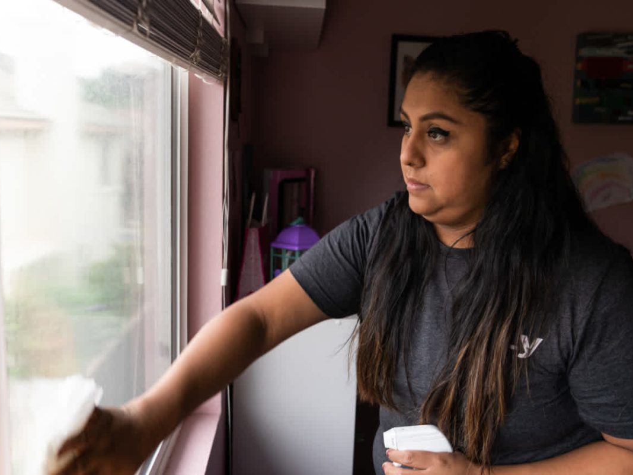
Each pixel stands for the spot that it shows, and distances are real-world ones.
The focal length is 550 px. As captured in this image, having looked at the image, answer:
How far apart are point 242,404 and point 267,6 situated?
51.8 inches

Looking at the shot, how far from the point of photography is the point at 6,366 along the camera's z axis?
0.63 m

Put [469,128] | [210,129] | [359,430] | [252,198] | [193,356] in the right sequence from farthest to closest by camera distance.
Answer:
1. [359,430]
2. [252,198]
3. [210,129]
4. [469,128]
5. [193,356]

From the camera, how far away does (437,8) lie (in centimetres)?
260

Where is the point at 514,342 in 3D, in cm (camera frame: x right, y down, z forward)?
(35, 18, 97)

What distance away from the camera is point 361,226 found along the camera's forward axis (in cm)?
114

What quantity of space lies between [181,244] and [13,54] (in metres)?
1.00

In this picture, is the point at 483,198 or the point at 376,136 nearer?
the point at 483,198

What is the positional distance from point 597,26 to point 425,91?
85.6 inches

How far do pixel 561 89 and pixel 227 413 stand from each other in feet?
7.07

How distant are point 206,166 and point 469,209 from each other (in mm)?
883

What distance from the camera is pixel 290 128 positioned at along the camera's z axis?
2.66m

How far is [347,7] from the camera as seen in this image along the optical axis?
258cm

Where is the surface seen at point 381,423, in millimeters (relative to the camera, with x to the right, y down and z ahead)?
(141, 402, 1188)

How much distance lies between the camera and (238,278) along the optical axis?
6.59ft

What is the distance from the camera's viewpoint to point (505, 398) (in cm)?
98

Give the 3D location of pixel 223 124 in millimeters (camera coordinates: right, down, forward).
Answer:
(-276, -335, 1618)

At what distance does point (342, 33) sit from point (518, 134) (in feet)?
5.90

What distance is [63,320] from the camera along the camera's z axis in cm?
87

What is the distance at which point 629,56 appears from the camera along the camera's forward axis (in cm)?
265

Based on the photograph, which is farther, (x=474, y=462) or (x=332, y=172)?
(x=332, y=172)

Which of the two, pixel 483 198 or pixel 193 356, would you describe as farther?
pixel 483 198

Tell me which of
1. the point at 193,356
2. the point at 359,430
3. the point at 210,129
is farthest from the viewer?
the point at 359,430
